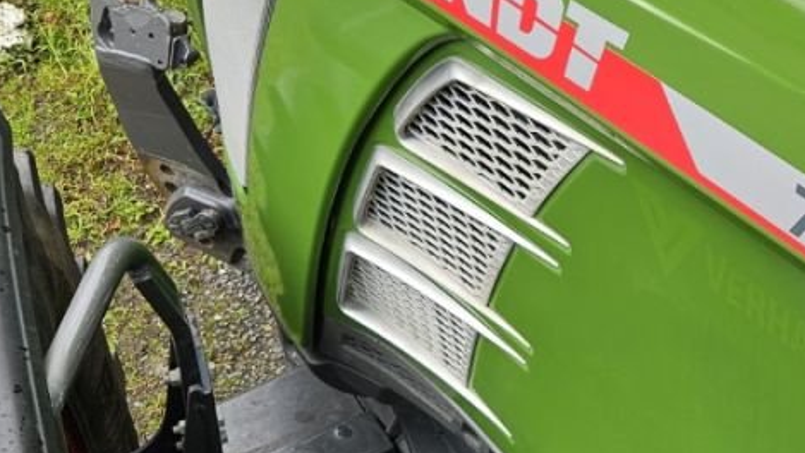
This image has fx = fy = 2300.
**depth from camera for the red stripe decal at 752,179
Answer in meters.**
1.98

